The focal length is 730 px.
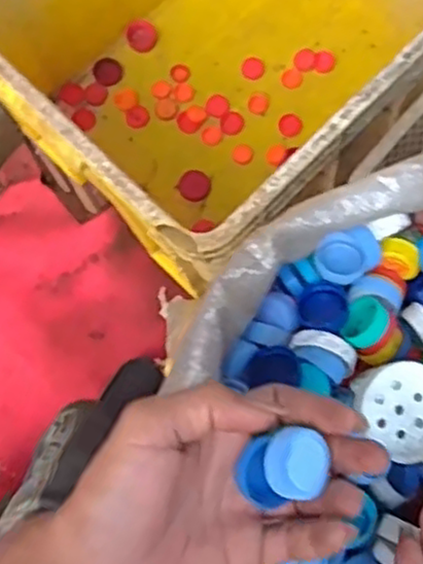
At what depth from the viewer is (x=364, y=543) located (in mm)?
411

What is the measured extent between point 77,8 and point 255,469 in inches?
28.80

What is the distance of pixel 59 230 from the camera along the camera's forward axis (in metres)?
1.388

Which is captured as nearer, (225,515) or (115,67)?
(225,515)

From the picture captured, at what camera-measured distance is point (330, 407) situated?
34.7 centimetres

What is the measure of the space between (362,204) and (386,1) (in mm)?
664

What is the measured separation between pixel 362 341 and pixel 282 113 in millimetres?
576

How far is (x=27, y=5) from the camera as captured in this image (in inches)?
32.85

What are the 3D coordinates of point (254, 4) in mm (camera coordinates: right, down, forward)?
(61, -390, 995)

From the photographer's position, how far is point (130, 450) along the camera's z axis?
0.981 ft

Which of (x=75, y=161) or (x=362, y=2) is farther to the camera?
(x=362, y=2)

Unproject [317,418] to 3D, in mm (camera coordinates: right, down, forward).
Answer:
(51, 64, 347)

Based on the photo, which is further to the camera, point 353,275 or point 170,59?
point 170,59

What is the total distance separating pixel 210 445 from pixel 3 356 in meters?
1.123

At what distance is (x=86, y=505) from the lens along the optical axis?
0.984 feet

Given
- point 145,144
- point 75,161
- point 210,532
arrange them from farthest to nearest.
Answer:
1. point 145,144
2. point 75,161
3. point 210,532

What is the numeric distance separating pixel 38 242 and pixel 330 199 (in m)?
1.045

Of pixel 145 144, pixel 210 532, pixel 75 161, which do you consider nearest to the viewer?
pixel 210 532

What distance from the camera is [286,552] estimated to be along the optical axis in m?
0.334

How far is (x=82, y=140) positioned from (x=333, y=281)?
29.0 centimetres

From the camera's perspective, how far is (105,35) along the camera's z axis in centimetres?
97.7

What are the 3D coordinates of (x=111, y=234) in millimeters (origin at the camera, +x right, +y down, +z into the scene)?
(-180, -90, 1349)

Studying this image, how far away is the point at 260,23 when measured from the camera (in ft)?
3.236
